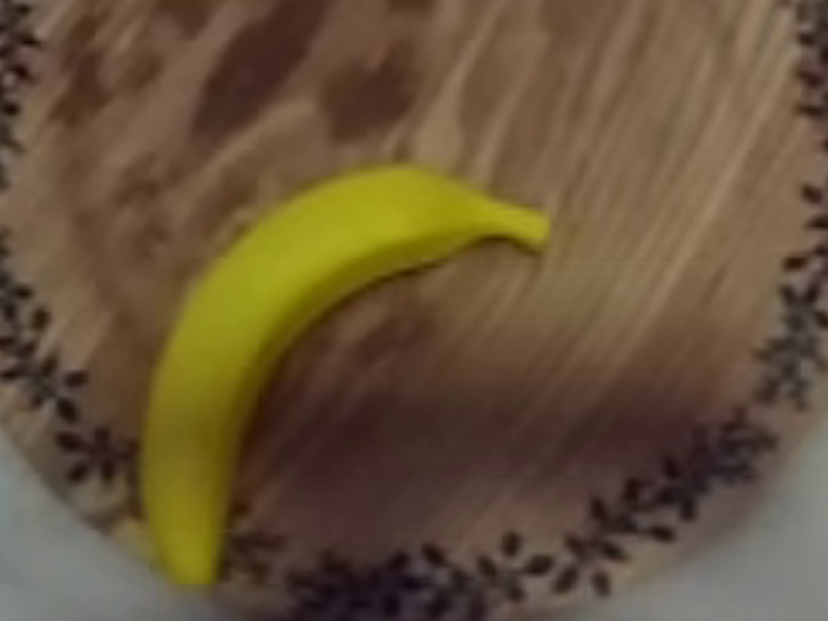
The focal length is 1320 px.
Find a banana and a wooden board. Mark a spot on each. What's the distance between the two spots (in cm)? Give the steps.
Banana: pixel (395, 215), depth ≈ 36.5 cm
Wooden board: pixel (537, 8), depth ≈ 39.5 cm
Gap in the image plane ≈ 8.7 cm
Depth gap = 39.5 − 36.5 = 3.0 cm
Total distance = √(gap in the image plane² + depth gap²) = √(8.7² + 3.0²) = 9.2 cm
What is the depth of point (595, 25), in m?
0.392
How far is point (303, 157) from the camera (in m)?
0.400
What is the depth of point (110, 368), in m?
0.396
